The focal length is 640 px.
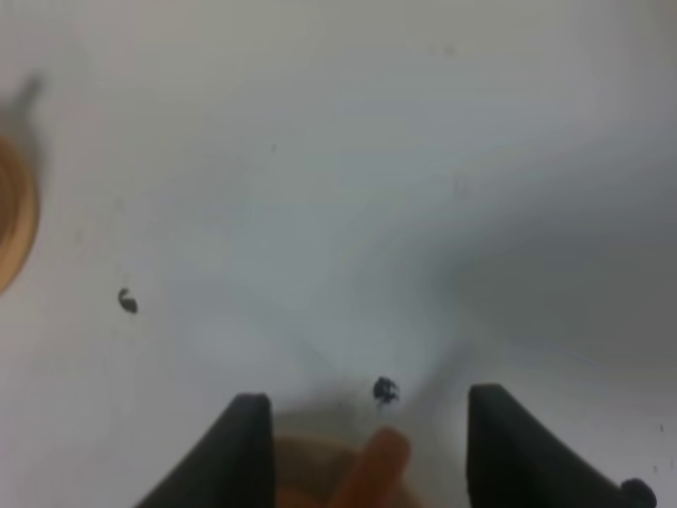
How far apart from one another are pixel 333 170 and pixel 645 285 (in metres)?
0.102

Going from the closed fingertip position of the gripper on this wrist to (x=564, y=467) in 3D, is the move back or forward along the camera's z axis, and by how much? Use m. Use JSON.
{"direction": "back", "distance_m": 0.034}

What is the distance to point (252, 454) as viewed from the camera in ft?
0.327

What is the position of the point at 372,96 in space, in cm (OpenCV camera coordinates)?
(1.0, -5.3, 21.4)

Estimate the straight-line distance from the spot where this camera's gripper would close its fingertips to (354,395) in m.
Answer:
0.084

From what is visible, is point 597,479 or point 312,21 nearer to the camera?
point 597,479

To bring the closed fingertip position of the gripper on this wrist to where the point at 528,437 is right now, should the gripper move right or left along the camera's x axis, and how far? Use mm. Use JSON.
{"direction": "right", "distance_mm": 25}

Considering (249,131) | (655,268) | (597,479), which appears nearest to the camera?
(597,479)

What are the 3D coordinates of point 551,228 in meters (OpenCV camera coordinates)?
(0.064, -0.008, 0.198)

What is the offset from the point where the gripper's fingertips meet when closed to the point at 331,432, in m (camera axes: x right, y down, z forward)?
(-0.006, 0.025, 0.082)

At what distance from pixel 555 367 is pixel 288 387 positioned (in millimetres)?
83

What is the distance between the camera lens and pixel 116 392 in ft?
0.717

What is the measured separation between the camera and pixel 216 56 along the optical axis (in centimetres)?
22.8

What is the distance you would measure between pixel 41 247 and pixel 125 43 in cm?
7.9

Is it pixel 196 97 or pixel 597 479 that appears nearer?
pixel 597 479

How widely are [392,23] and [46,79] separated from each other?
0.422 ft

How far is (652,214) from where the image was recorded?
0.193 meters

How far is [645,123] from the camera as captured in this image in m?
0.197

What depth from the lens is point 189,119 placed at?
0.226m

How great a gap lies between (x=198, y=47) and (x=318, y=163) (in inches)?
2.46

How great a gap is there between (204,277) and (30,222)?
68mm

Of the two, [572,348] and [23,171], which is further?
[23,171]

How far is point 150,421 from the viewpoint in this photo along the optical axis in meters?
0.215

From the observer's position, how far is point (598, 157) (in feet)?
0.651

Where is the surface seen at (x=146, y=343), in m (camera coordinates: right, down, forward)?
(-0.066, 0.030, 0.219)

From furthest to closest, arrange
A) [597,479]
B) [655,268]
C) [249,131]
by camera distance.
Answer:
[249,131] → [655,268] → [597,479]

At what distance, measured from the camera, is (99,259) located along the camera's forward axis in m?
0.226
